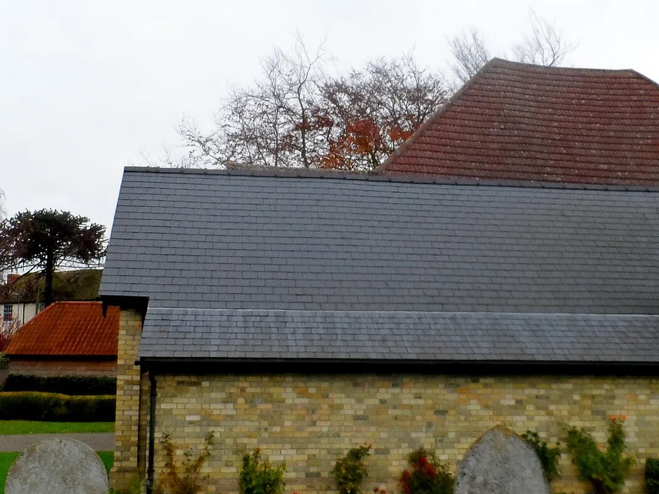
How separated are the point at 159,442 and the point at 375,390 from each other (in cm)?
356

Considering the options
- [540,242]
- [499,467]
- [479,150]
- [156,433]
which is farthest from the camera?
[479,150]

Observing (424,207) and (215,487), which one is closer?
(215,487)

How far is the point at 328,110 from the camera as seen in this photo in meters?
43.3

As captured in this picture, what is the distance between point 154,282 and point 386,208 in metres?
5.45

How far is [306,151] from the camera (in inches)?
1680

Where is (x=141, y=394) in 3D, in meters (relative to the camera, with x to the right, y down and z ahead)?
(-3.05, 2.41, 15.31)

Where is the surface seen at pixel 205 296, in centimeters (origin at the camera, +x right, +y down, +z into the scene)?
(-218, 88, 1661)

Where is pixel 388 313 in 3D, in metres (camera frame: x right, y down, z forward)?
(1.06, 1.19, 16.66)

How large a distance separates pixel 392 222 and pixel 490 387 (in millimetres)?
4917

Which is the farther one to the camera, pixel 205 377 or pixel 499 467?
pixel 205 377

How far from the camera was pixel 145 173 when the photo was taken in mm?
19955

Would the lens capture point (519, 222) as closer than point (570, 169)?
Yes

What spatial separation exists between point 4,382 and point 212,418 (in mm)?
29515

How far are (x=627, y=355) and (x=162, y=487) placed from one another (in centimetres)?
806

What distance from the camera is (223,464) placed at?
14.9 metres

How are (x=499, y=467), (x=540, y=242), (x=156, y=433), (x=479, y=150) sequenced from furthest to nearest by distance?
(x=479, y=150) > (x=540, y=242) > (x=156, y=433) > (x=499, y=467)

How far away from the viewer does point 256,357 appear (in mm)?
14929

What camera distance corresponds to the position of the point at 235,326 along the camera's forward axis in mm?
15775

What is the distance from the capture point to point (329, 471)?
15.1 m

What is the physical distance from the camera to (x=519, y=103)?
97.1 feet

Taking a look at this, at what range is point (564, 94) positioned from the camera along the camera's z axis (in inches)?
1196

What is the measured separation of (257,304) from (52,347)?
2837 centimetres
